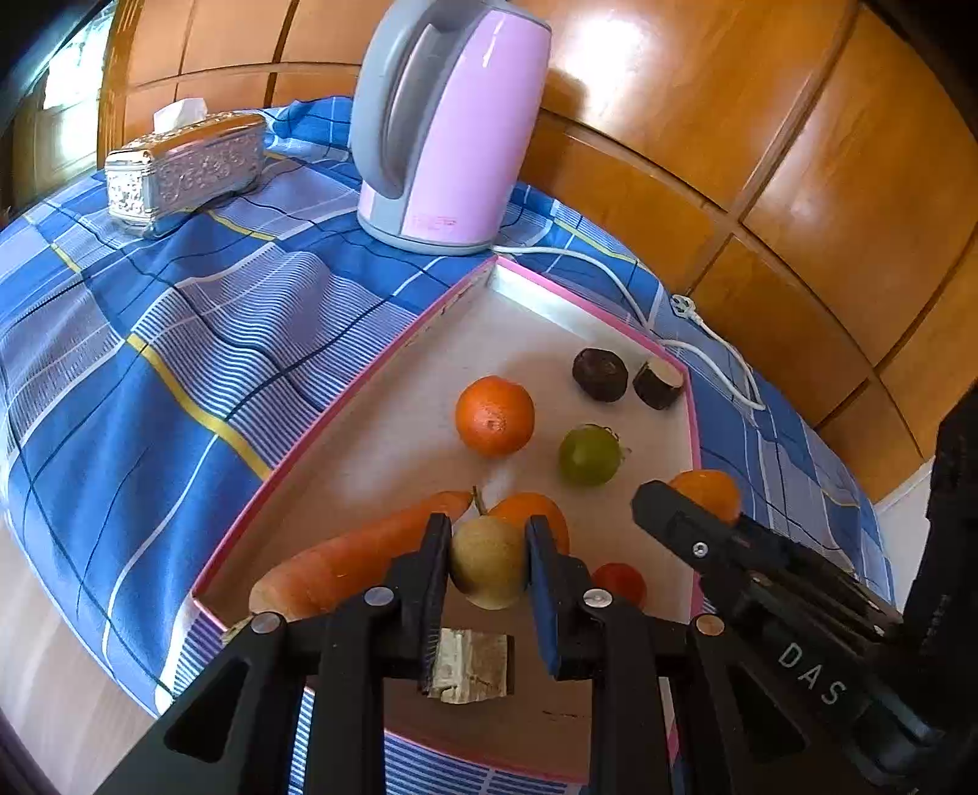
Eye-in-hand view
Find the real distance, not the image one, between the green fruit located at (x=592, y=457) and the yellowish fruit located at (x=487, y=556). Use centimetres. 10.1 centimetres.
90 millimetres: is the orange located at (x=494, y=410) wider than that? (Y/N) N.
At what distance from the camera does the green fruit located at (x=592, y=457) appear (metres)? 0.184 metres.
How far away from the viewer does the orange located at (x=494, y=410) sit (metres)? 0.169 metres.
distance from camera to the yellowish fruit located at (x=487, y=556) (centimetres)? 10.0 centimetres.
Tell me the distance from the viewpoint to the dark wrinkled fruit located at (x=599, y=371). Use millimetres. 241 millimetres.
